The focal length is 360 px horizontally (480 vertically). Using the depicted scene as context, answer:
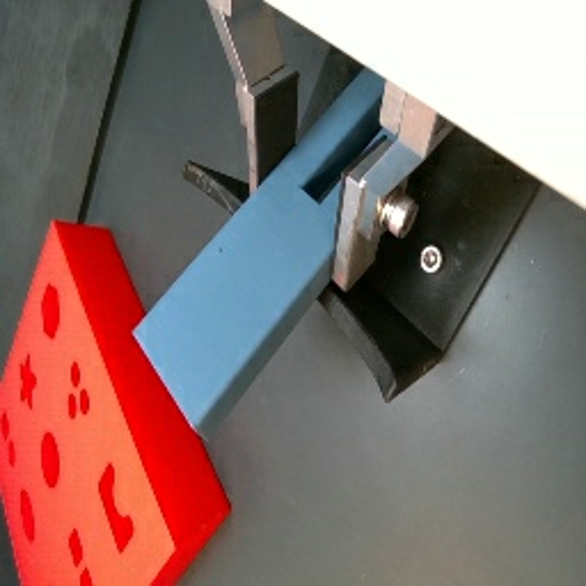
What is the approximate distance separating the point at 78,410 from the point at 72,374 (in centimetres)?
2.4

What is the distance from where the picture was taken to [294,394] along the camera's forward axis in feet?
0.733

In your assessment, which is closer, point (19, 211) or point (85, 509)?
point (85, 509)

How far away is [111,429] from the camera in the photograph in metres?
0.250

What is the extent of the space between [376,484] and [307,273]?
11.1cm

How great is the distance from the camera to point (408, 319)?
176 millimetres

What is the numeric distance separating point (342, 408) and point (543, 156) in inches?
6.31

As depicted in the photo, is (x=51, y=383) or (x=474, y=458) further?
(x=51, y=383)

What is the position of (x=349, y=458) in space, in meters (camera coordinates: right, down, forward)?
(0.036, 0.070, 0.203)

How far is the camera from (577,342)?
14.5cm

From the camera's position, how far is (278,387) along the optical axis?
23.0 centimetres

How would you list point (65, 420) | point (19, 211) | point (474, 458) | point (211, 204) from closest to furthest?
point (474, 458), point (211, 204), point (65, 420), point (19, 211)

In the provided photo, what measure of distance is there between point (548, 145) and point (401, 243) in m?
0.120

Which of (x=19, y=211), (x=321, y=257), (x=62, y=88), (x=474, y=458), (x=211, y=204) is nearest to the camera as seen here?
(x=321, y=257)

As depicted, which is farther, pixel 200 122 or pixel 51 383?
pixel 51 383

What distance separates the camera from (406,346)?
14.3 centimetres

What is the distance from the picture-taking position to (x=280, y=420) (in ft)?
0.753

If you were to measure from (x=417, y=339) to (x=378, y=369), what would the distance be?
46 millimetres

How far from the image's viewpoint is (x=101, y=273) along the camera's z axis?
30.3cm

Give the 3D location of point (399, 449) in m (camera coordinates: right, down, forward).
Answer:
(0.059, 0.061, 0.186)

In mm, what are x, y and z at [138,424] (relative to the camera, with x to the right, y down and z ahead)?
(-101, 66, 244)

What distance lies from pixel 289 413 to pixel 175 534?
89mm

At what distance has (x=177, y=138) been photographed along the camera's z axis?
286mm
